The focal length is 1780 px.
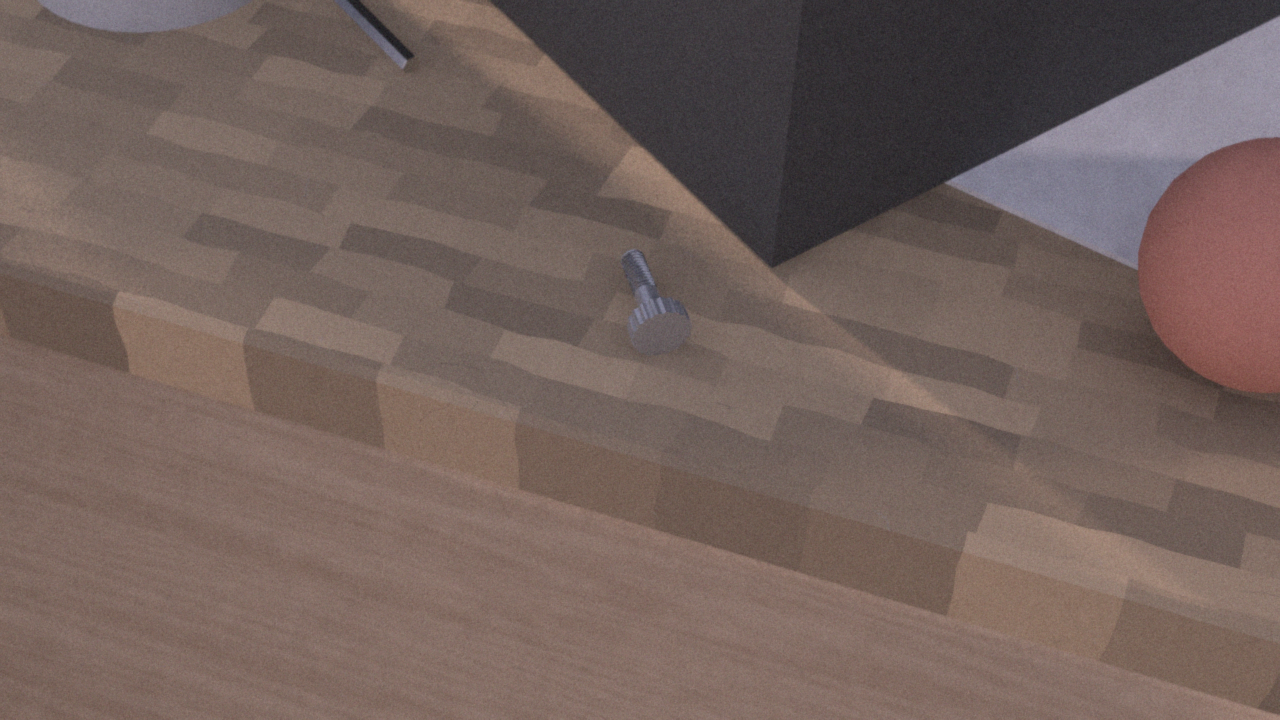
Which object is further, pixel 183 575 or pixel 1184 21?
pixel 183 575

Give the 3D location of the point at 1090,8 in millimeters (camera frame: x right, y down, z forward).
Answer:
(112, -88, 443)

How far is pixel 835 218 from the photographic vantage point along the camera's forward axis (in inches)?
17.10

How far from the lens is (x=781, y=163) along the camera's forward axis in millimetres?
407

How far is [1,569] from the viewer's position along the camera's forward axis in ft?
3.732

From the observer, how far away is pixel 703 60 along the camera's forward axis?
41.7 cm

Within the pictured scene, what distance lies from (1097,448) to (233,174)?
0.223 metres

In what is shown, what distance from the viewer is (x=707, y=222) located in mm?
444

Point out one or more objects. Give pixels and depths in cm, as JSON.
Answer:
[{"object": "bolt", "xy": [653, 312], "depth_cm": 40.4}]

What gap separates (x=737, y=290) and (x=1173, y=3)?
144 millimetres

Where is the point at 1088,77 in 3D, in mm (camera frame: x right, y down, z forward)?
(117, -74, 464)

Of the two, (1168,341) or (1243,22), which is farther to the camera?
(1243,22)

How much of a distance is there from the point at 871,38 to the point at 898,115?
31mm

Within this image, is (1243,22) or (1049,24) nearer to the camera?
(1049,24)

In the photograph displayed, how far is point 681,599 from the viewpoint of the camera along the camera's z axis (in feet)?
3.730

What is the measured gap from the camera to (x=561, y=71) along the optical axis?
1.585ft

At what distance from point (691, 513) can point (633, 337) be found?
0.139 feet

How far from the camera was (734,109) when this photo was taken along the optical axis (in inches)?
16.33
